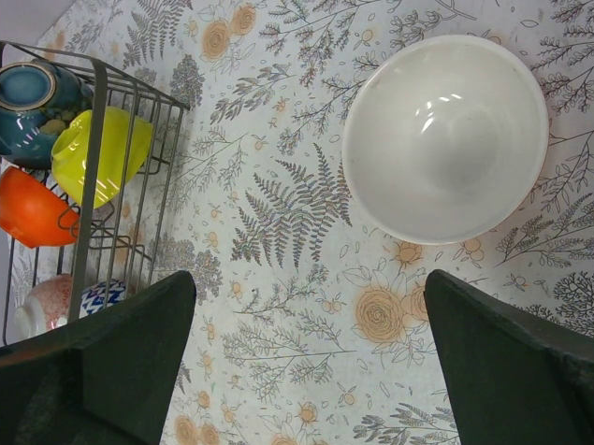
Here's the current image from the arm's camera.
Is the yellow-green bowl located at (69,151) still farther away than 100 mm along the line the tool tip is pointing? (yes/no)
yes
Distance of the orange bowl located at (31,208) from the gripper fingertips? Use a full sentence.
The distance separating the orange bowl located at (31,208) from the fingertips is 417 mm.
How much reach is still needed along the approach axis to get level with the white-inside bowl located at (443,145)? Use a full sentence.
For the fingertips to be even with the white-inside bowl located at (443,145), the arm must advance 142 mm.
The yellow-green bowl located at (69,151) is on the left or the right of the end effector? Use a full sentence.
Relative to the end effector, the yellow-green bowl located at (69,151) falls on the left.
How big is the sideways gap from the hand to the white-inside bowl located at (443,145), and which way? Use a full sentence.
To line the gripper up with the white-inside bowl located at (443,145), it needs to move 92 mm right.
